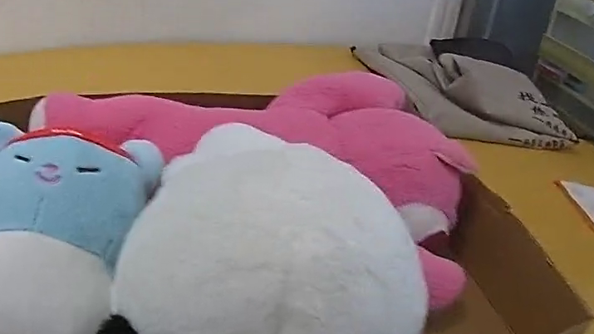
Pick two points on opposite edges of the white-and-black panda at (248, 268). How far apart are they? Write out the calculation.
True size ≈ 14.6 cm
Edge pixels: (117, 263), (422, 275)
Size in the image = √((422 - 117)² + (275 - 263)²) = 305 px
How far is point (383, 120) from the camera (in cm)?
40.3
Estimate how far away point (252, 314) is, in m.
0.210
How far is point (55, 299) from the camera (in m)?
0.223
